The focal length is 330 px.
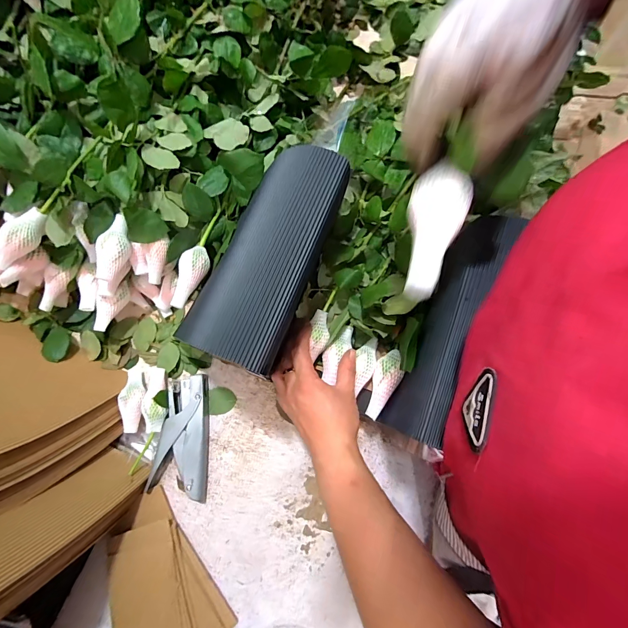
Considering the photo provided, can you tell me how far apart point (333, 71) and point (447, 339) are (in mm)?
422

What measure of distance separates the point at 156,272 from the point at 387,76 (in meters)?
0.50

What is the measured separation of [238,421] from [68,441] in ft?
0.63

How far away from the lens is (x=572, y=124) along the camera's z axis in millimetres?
1530

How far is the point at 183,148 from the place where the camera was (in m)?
0.41

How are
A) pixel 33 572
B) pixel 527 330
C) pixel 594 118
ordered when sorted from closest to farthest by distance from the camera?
pixel 527 330
pixel 33 572
pixel 594 118

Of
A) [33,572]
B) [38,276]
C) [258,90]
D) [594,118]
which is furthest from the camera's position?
[594,118]

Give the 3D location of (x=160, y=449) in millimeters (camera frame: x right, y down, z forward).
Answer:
(-198, 174, 418)

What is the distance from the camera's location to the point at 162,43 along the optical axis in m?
0.45

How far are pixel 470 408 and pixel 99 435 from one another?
0.43 metres

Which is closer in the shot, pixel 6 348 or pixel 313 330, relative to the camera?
pixel 313 330

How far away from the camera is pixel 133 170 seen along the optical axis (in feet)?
1.22

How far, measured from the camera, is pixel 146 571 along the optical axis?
1.253 feet

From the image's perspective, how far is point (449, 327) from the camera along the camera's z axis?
29.2 centimetres

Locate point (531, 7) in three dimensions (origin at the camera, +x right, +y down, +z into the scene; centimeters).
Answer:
(11.7, -16.5, 18.2)

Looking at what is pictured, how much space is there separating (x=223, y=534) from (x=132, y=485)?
130mm

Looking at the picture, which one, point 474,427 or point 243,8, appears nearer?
point 474,427

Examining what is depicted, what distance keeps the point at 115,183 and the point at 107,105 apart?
0.245ft

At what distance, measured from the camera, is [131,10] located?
37.7cm

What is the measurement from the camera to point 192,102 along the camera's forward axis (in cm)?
43.3

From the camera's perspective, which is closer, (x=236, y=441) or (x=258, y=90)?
(x=236, y=441)

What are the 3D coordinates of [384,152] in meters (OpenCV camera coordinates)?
(0.094, -0.216, 0.447)

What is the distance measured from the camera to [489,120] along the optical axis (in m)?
0.20
